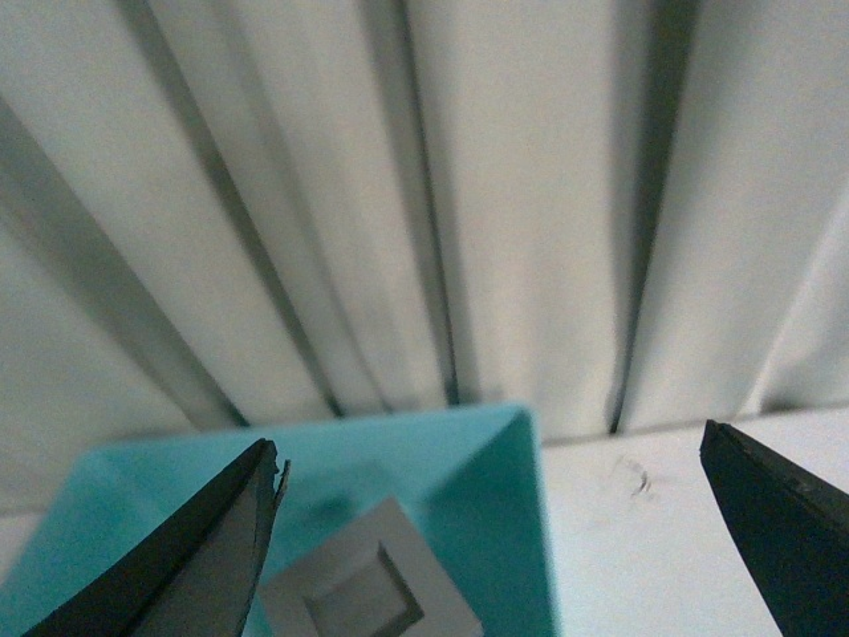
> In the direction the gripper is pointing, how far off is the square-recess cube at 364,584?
Estimated 9.3 centimetres.
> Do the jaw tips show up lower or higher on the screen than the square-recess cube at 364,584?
The jaw tips are higher in the photo.
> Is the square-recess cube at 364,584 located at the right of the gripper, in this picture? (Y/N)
N
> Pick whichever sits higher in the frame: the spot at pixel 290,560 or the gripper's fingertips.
In the frame, the gripper's fingertips appear higher than the spot at pixel 290,560.
